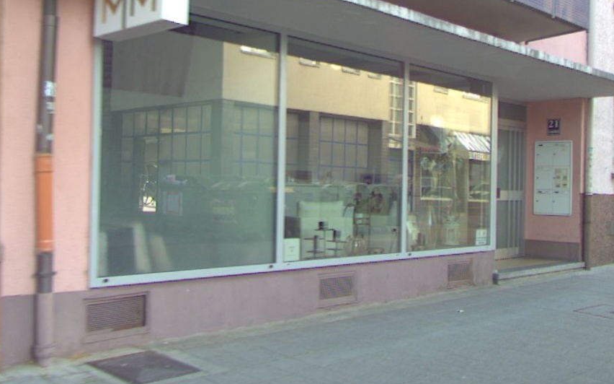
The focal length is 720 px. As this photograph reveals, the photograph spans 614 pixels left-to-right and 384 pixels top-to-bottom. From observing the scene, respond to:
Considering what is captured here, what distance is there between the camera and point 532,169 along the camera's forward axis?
492 inches

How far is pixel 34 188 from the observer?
474 centimetres

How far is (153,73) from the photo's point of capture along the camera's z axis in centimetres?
603

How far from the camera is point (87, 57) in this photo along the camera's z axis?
5.02 metres

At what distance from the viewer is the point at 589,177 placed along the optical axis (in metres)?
11.9

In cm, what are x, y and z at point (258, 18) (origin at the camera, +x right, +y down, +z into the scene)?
(-44, -148, 631)

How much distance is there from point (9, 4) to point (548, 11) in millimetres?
6449

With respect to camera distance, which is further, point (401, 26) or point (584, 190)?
point (584, 190)

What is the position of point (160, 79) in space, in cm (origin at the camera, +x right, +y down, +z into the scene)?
(-128, -94, 608)

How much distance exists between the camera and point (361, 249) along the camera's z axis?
30.1 feet

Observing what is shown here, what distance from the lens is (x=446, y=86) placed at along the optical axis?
401 inches

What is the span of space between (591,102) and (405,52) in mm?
5040

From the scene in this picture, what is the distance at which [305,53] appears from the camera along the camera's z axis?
27.1 feet

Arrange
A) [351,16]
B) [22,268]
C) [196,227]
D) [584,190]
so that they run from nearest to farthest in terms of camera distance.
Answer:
[22,268]
[196,227]
[351,16]
[584,190]

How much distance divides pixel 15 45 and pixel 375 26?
3.49 m

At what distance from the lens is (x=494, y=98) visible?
968 cm

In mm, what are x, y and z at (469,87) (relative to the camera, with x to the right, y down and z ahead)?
(2356, -1498, 11133)

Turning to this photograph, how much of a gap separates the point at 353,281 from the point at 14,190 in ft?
12.7

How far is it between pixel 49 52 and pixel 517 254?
9.16m

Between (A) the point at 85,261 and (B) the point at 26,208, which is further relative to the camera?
(A) the point at 85,261

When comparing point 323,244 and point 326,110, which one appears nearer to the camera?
point 323,244

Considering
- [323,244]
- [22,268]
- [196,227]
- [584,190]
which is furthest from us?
[584,190]

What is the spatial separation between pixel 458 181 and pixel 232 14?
4286 mm
